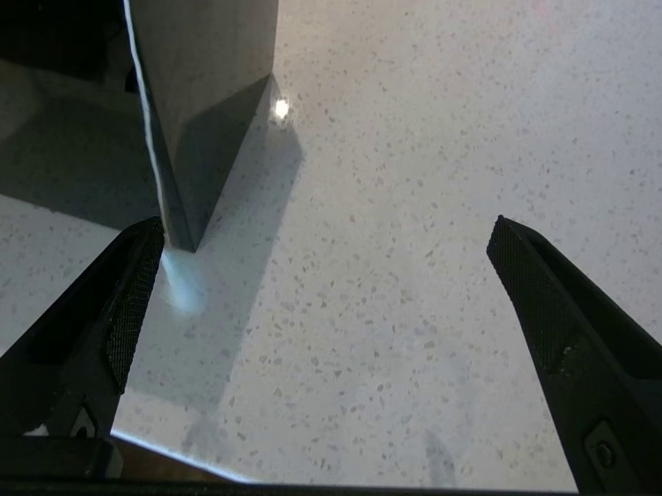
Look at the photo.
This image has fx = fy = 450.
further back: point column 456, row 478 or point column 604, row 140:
point column 604, row 140
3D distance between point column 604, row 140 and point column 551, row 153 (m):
0.039
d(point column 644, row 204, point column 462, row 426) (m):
0.171
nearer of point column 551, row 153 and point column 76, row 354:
point column 76, row 354
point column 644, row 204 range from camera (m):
0.265
